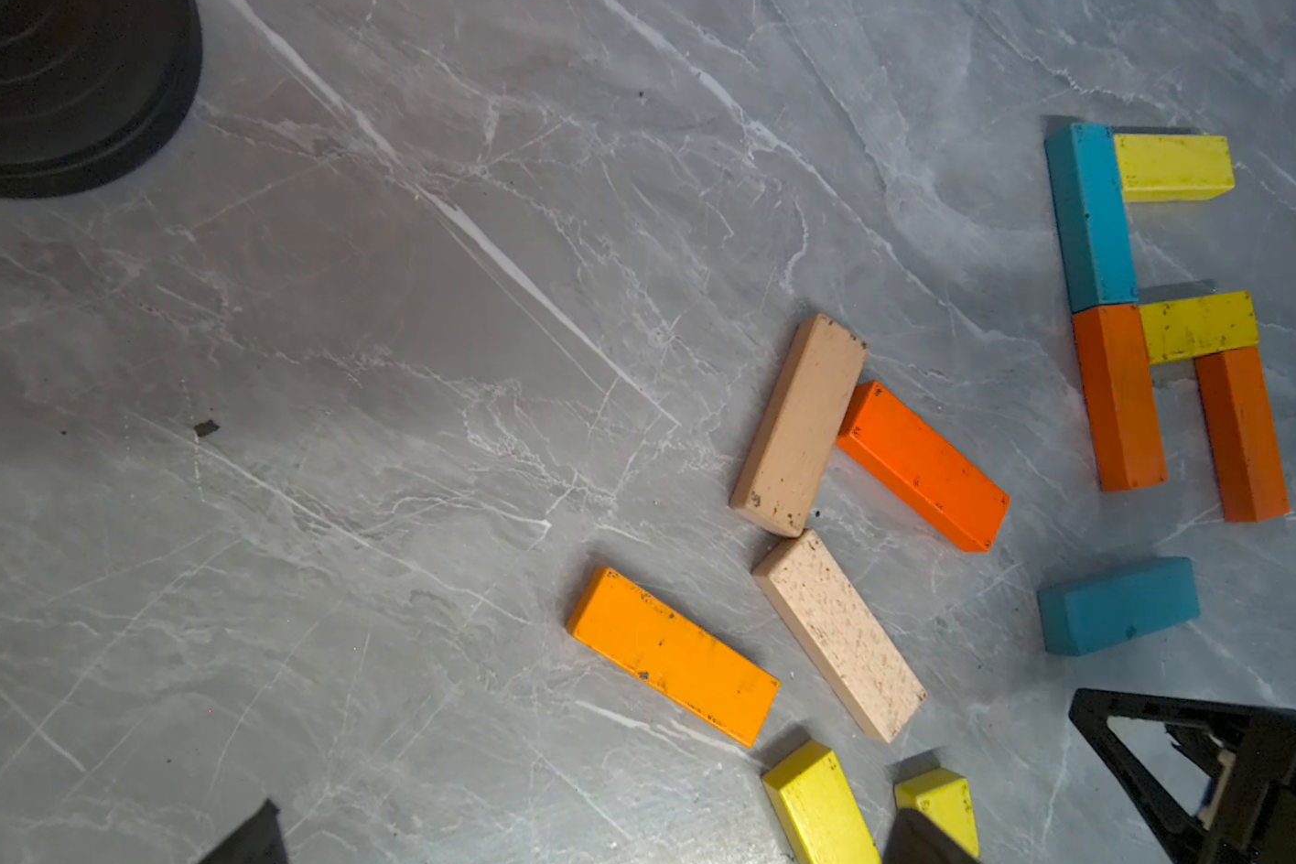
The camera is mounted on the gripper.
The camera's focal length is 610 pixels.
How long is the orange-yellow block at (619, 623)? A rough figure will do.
around 87 mm
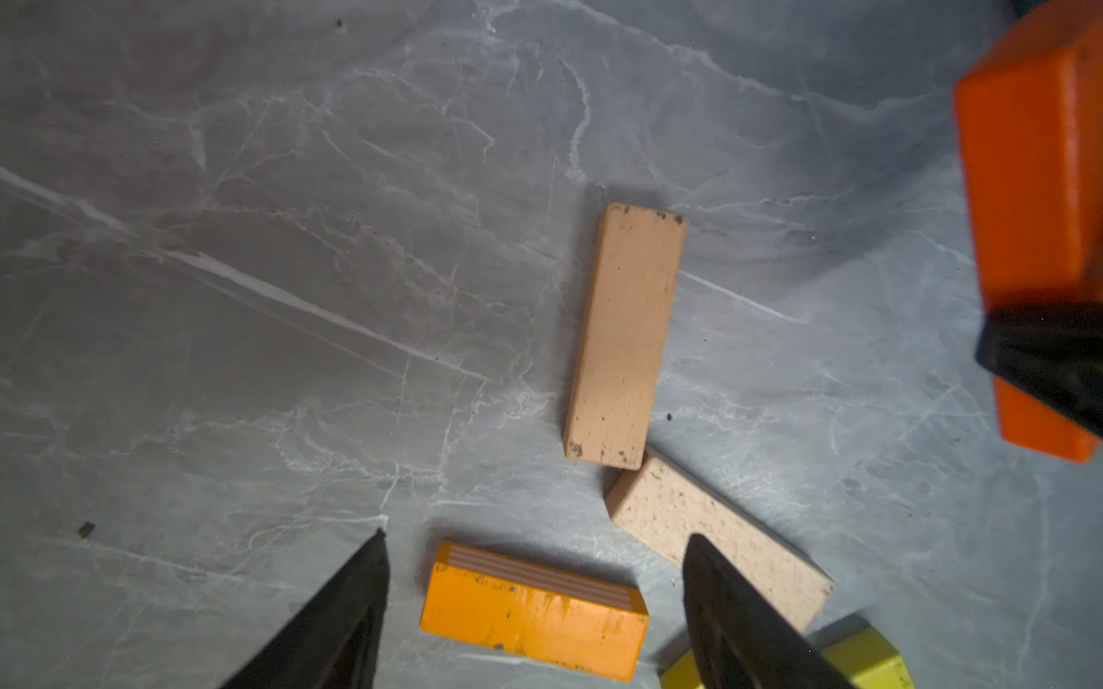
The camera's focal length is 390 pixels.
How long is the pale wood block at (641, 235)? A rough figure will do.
around 87 mm
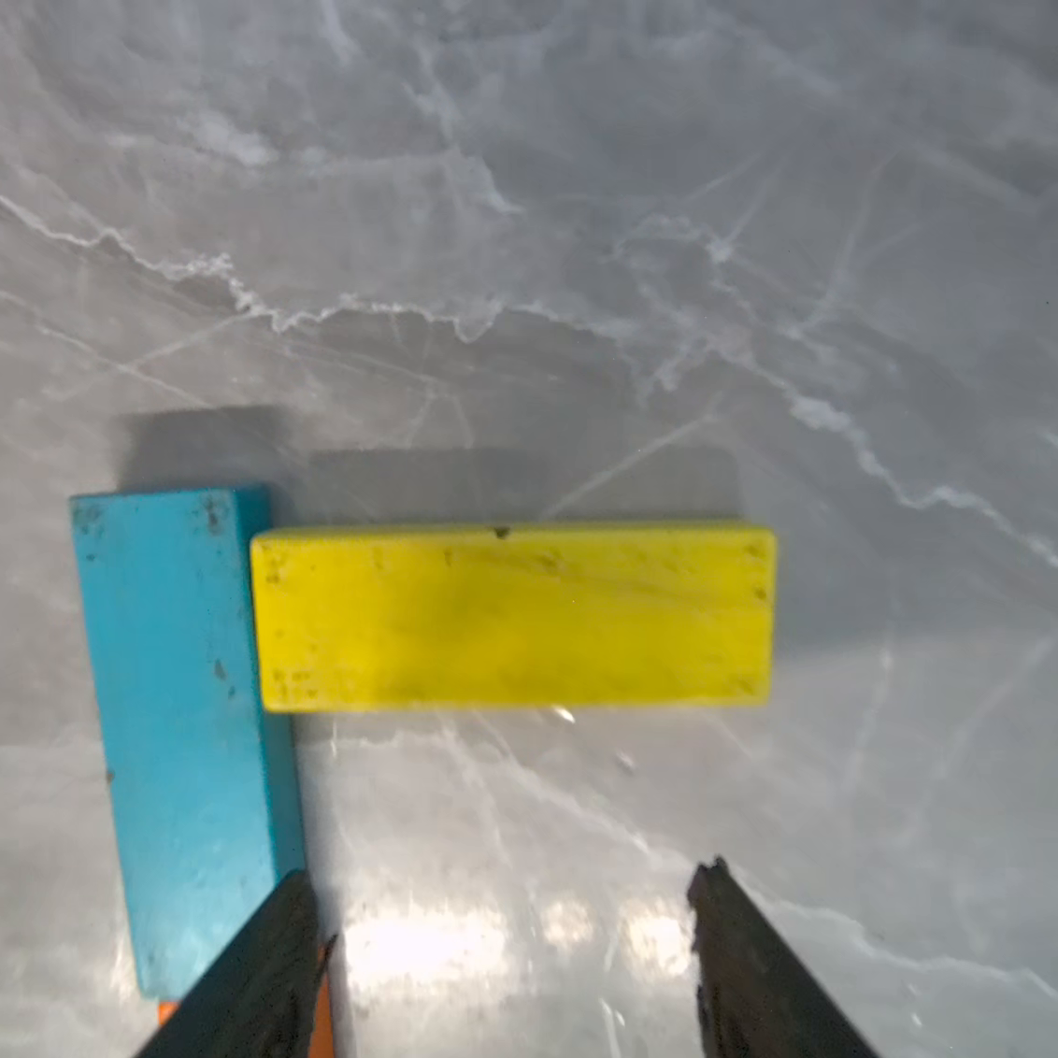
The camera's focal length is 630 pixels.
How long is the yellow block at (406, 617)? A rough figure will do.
around 89 mm
